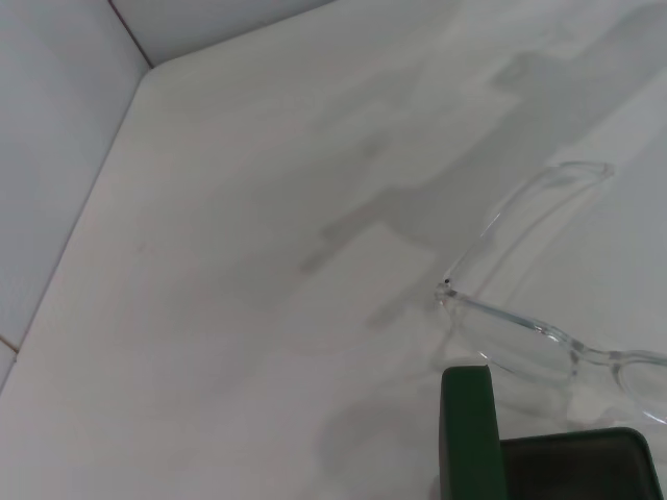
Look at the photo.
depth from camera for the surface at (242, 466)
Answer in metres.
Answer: 0.32 m
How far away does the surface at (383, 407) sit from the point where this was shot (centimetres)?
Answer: 31 cm
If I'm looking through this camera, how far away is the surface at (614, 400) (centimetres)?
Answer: 27 cm
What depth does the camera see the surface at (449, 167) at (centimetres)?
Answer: 41 cm
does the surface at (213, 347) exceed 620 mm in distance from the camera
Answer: no
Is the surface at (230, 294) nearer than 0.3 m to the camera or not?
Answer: no
